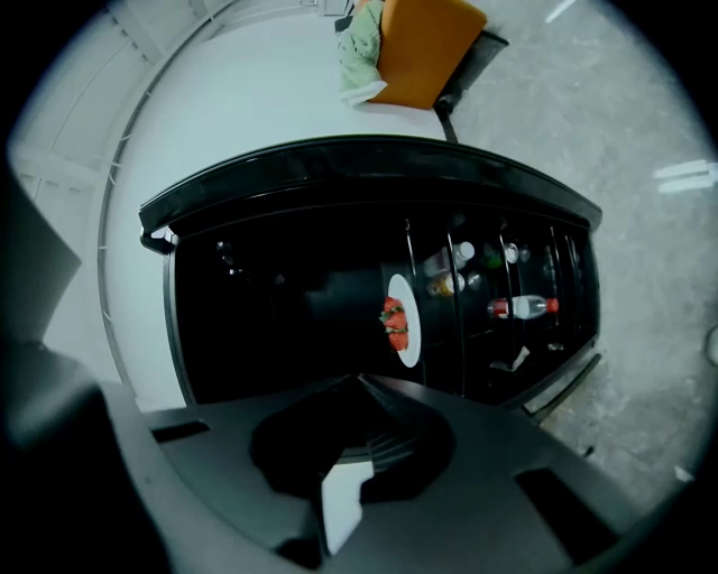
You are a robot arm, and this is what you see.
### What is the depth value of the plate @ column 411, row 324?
~26 centimetres

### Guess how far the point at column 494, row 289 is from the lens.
~50 centimetres

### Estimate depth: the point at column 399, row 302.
~29 centimetres

